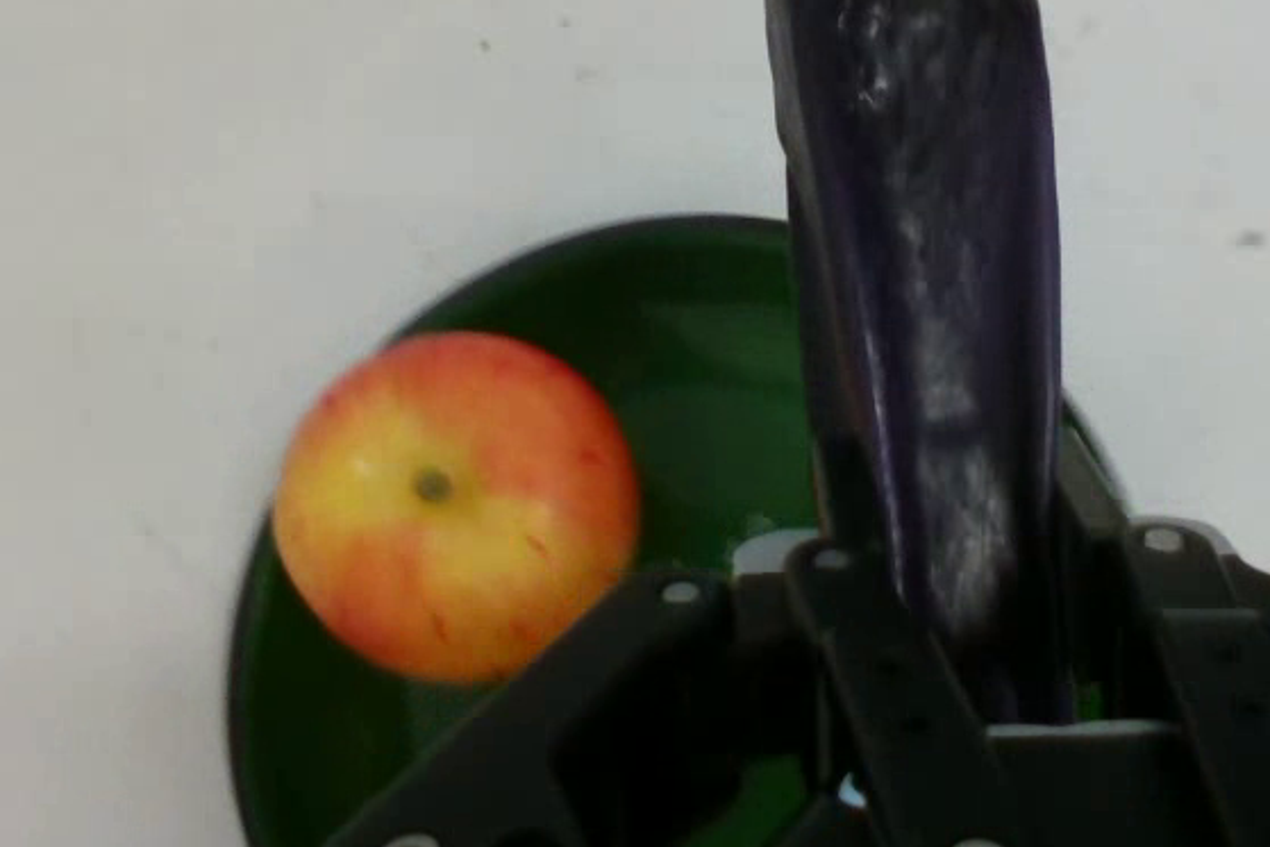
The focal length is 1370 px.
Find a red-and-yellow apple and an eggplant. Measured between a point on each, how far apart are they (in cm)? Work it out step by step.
Red-and-yellow apple: pixel (453, 502), depth: about 30.3 cm
Eggplant: pixel (921, 266), depth: about 17.3 cm
Gap across the image: about 9.6 cm
Depth gap = 30.3 - 17.3 = 13.0 cm
Total distance = sqrt(gap across the image^2 + depth gap^2) = sqrt(9.6^2 + 13.0^2) = 16.2 cm
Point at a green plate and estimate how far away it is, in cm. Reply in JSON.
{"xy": [680, 341], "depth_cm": 36.8}
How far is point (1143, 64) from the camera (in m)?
0.39
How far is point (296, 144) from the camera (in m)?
0.42
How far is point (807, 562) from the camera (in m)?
0.15
